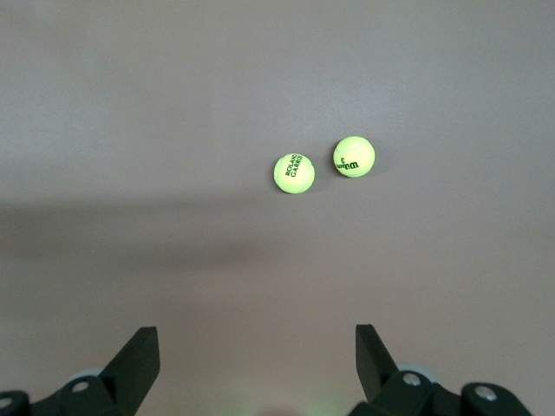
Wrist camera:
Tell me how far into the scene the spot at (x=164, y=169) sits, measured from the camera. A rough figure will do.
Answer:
607 millimeters
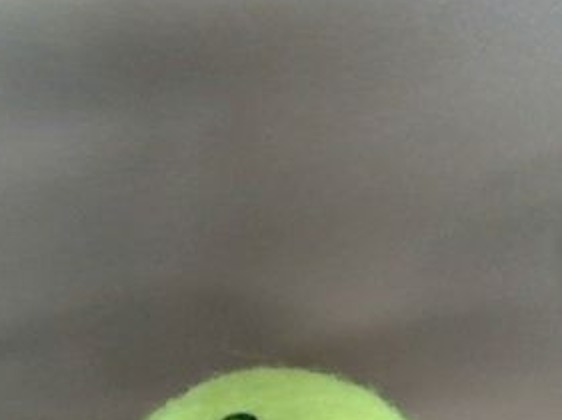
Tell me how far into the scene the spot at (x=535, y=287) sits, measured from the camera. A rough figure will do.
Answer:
229 millimeters
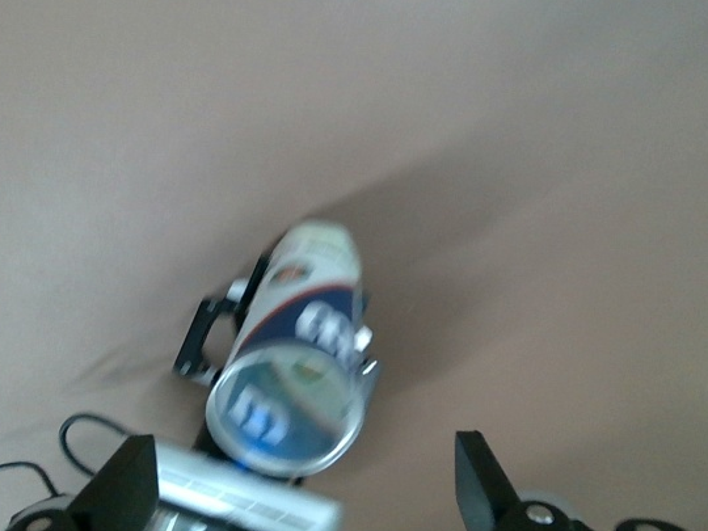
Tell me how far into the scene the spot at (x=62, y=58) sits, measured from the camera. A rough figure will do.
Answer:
379 millimeters
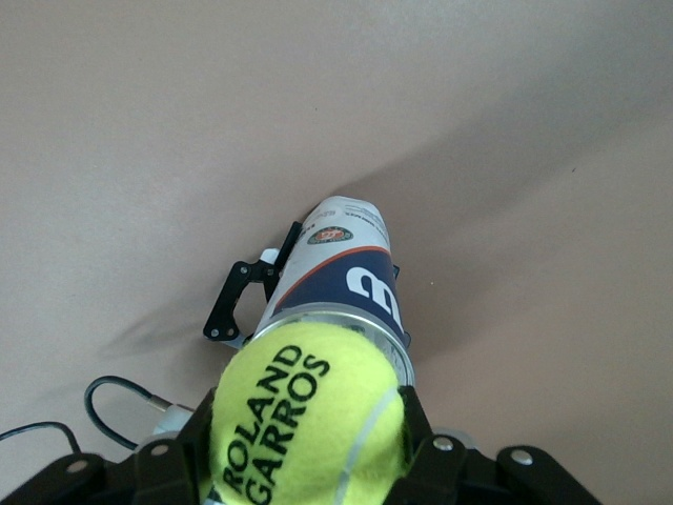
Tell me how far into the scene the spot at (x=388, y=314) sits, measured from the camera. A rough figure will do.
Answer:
179 millimeters
